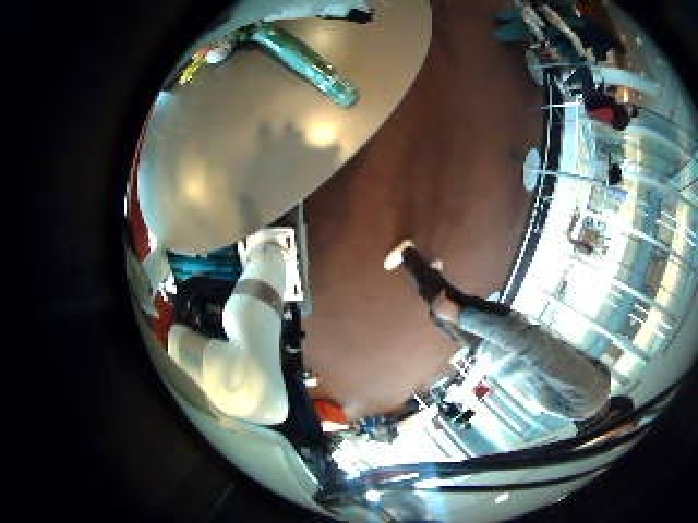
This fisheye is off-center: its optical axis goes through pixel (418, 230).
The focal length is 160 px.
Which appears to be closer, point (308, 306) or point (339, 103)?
point (339, 103)

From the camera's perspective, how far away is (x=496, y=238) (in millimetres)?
1960

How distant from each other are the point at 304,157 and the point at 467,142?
1.392 m

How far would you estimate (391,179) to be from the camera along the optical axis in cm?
108.5

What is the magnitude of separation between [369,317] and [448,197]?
1312 millimetres

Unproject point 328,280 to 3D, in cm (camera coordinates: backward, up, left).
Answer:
(-108.1, -36.7, 66.9)

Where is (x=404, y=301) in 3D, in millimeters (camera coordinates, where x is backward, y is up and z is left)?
(-1541, -712, 144)

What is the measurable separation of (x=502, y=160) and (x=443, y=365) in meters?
3.763

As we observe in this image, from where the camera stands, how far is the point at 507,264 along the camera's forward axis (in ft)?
7.885

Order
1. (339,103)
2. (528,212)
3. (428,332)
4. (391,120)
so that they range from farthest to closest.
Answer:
(528,212)
(428,332)
(391,120)
(339,103)

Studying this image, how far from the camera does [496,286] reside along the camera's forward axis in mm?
2464

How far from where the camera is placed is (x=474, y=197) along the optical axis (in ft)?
4.998

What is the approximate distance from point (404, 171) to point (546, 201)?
87.53 inches

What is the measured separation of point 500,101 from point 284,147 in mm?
1961

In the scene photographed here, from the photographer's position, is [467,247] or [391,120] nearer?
[391,120]

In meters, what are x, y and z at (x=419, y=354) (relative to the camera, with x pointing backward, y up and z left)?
(-2.091, -1.865, -0.012)

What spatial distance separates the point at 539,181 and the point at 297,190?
2.814 meters

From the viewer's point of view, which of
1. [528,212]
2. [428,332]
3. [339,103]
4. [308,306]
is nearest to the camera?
[339,103]

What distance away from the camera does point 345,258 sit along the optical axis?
110.2 cm

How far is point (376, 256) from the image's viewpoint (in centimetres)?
122.1

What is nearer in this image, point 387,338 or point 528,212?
point 387,338

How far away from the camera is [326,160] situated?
0.738 feet

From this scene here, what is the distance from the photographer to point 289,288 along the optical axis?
314 millimetres
